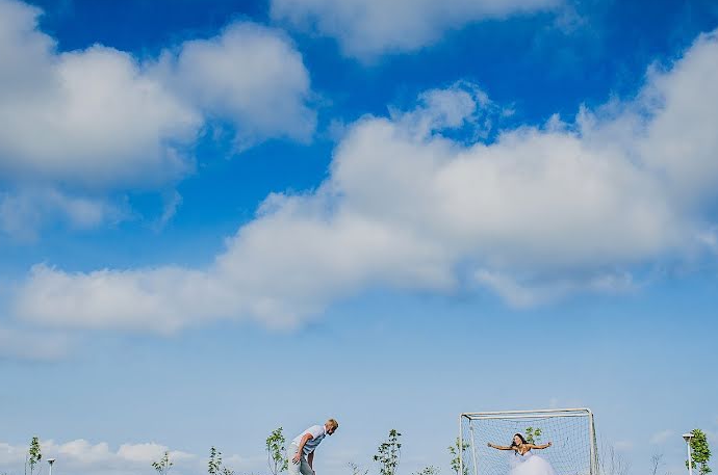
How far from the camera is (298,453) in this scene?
14.6 metres

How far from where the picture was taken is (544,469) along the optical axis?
16457 mm

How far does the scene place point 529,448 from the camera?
56.1ft

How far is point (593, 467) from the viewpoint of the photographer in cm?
2234

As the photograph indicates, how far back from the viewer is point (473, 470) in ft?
82.2

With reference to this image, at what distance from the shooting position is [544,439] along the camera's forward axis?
26.1m

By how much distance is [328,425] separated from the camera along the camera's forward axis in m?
14.5

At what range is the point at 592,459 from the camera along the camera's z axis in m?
22.9

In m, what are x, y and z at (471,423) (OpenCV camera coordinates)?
(3.77, 6.26, 25.38)

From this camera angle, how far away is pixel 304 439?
47.7ft
